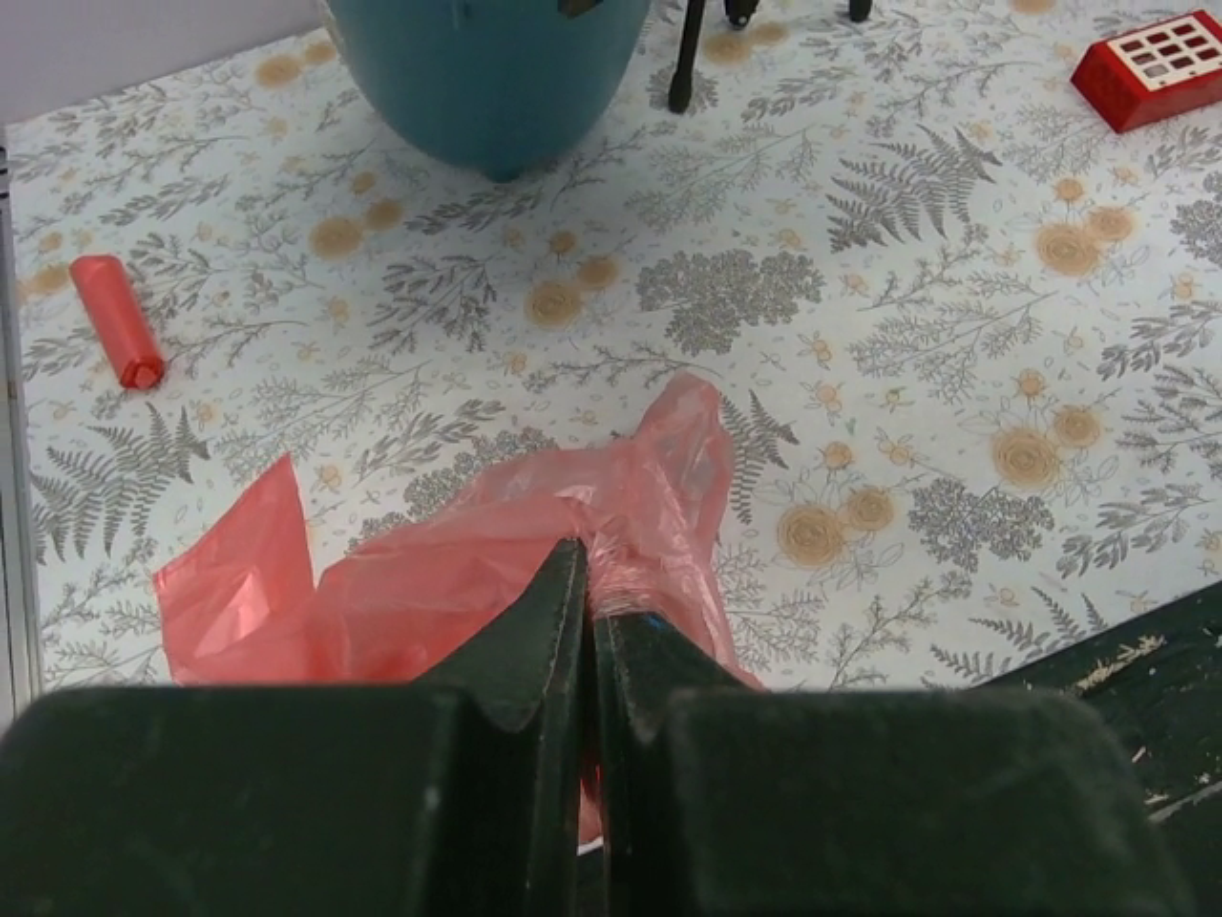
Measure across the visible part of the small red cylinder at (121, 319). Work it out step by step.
Physical size ≈ 3.1 cm
Opposite edges: (97, 330), (140, 311)
Size in the image = √((140 - 97)² + (330 - 311)²) = 47 px
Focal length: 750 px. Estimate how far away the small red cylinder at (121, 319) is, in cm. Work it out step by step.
Distance = focal length · physical size / size in the image = 750 · 3.1 / 47 = 49.5 cm
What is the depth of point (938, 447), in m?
0.473
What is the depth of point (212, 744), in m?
0.032
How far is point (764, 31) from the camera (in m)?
0.630
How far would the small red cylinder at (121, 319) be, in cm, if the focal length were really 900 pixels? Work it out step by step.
Distance = focal length · physical size / size in the image = 900 · 3.1 / 47 = 59.4 cm
